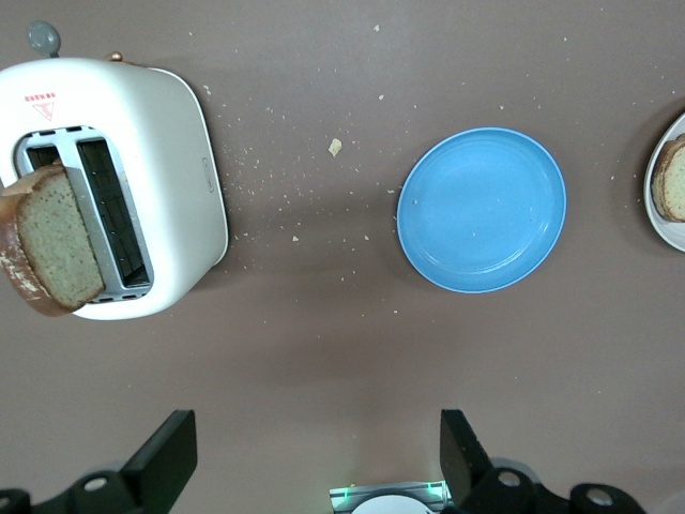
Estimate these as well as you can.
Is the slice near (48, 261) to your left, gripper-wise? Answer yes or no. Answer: Yes
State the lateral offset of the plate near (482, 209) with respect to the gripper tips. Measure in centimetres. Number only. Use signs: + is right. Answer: +17.4
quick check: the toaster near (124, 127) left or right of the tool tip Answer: left
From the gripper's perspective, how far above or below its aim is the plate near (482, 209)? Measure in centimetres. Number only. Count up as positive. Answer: +9.6
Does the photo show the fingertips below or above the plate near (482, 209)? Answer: Below
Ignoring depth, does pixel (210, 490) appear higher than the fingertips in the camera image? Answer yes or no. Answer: No
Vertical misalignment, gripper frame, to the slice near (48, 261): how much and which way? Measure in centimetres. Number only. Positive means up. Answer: +5.0
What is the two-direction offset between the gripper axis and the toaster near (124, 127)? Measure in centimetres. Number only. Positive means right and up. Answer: [-16.5, +15.3]
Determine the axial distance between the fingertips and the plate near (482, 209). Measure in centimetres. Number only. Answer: 34.7
